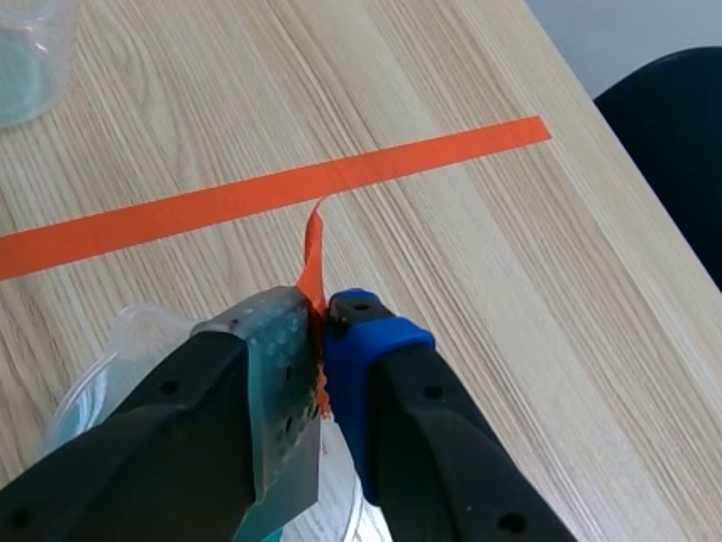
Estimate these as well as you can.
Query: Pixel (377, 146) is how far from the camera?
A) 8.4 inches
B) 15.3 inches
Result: B) 15.3 inches
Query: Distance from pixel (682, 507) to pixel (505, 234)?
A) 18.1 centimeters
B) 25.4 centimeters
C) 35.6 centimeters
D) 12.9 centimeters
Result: A) 18.1 centimeters
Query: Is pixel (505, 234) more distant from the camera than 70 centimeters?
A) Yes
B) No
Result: B) No
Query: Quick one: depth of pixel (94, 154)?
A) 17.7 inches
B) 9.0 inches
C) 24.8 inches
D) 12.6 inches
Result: D) 12.6 inches
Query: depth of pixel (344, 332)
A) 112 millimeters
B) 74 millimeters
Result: A) 112 millimeters
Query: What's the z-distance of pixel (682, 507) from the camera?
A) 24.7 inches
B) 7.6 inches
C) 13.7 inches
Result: C) 13.7 inches
